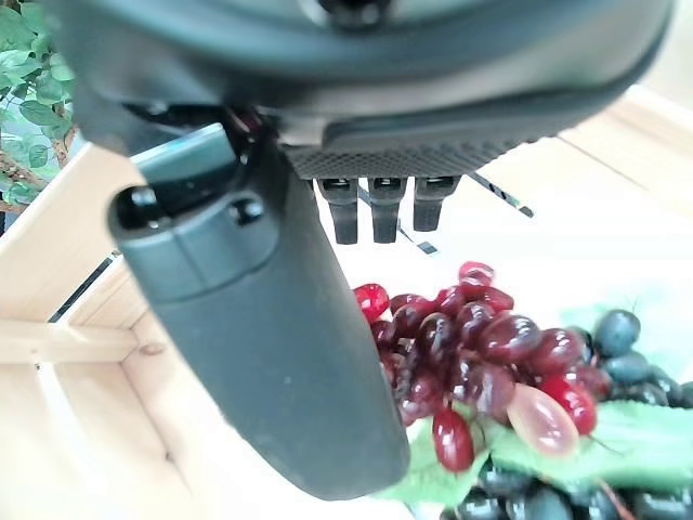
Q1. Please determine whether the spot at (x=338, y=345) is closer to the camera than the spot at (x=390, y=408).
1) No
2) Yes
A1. 2

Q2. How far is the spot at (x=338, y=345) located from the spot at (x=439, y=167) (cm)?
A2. 5 cm.

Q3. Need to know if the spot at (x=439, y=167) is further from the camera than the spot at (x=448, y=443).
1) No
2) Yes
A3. 1

